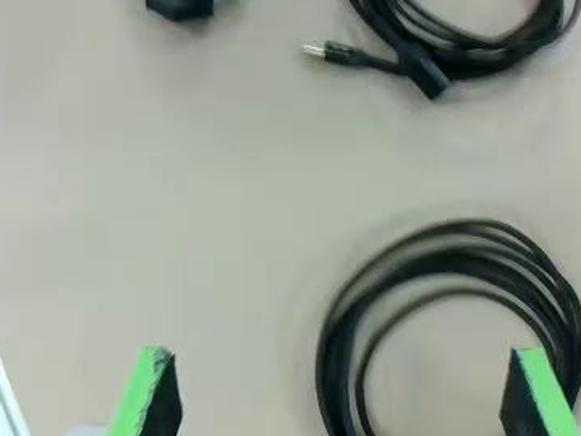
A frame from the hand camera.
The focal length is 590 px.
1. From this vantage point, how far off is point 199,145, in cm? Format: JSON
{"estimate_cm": 33.2}
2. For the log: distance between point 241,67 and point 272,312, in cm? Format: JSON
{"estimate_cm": 14.1}
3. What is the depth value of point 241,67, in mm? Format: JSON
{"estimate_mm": 335}
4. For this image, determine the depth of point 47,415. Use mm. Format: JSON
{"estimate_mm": 321}
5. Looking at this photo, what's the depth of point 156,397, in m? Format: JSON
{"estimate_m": 0.119}
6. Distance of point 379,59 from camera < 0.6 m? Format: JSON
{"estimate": true}
